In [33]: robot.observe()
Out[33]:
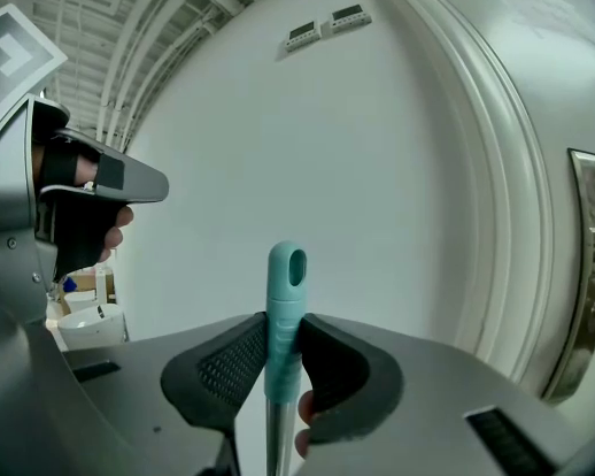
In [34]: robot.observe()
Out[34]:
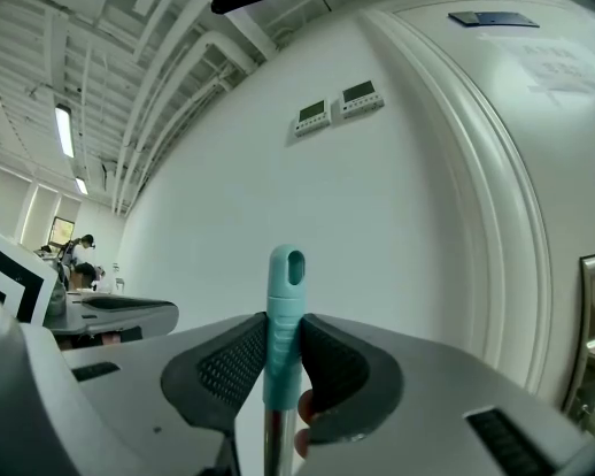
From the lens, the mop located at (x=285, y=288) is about 100 millimetres away.
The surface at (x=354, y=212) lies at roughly 257 millimetres from the camera.
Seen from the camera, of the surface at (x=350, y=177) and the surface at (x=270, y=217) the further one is the surface at (x=270, y=217).
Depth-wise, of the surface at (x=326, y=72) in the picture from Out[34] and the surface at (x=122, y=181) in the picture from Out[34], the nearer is the surface at (x=326, y=72) in the picture from Out[34].
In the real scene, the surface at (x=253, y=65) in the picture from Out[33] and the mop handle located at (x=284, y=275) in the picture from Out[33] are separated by 551 millimetres, point to point.
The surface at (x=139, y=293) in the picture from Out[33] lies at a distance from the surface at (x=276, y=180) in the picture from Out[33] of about 1029 millimetres.
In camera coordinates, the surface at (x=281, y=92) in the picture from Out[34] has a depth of 481 millimetres.
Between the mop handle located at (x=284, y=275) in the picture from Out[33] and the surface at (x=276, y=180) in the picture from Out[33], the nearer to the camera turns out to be the mop handle located at (x=284, y=275) in the picture from Out[33].
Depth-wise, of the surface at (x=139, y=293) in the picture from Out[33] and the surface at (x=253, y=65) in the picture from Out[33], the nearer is the surface at (x=253, y=65) in the picture from Out[33].
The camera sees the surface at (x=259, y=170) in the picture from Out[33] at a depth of 297 millimetres.
